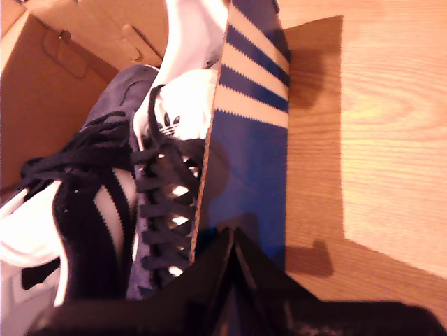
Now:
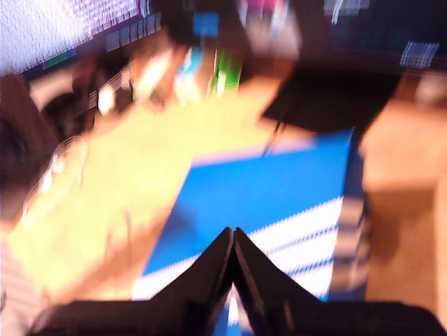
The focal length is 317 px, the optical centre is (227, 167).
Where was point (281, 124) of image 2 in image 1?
out of view
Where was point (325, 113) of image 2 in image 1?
out of view
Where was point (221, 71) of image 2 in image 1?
out of view
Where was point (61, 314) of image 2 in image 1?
on the gripper
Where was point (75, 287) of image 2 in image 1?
out of view
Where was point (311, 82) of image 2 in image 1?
out of view
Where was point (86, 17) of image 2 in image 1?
out of view
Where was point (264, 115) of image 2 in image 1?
out of view
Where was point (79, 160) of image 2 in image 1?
out of view
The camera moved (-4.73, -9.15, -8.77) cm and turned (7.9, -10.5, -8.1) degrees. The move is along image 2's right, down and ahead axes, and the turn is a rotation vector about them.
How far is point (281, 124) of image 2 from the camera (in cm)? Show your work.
In image 1: out of view, so can't triangulate
Estimated depth ≈ 51.2 cm
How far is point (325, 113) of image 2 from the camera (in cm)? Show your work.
In image 1: out of view, so can't triangulate
Estimated depth ≈ 47.9 cm
